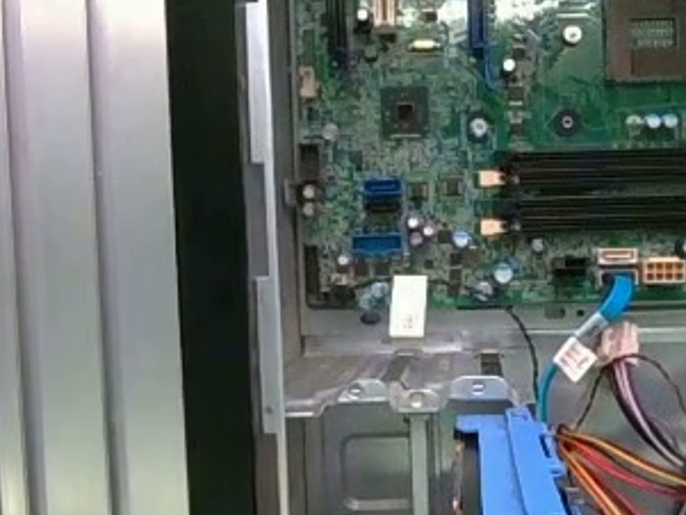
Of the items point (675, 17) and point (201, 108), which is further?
point (675, 17)

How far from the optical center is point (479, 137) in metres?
0.396

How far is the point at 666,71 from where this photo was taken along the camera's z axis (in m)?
0.382

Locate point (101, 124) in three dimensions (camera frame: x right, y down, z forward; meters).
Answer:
(-0.111, -0.062, 0.441)

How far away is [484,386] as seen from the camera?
261mm

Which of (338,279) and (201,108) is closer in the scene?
(201,108)

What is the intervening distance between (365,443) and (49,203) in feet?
0.612

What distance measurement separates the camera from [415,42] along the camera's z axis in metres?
0.397

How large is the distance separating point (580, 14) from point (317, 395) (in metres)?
0.213

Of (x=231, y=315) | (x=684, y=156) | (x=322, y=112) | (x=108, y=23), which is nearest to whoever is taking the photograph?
(x=231, y=315)

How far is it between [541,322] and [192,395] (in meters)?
0.194

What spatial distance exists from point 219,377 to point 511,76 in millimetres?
209

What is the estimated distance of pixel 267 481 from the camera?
0.258m

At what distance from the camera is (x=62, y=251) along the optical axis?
44.5 centimetres

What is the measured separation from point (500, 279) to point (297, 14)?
147 mm

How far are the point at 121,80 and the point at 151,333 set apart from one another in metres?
0.119

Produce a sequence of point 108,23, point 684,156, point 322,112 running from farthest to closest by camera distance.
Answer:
1. point 108,23
2. point 322,112
3. point 684,156

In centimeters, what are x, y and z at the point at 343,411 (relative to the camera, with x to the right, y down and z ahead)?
(0.1, 7.2, 42.3)

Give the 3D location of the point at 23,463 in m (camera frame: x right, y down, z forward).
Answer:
(-0.151, 0.099, 0.449)

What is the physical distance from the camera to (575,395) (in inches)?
15.80

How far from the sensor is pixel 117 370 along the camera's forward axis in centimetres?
44.3

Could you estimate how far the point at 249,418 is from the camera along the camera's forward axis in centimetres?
25.3
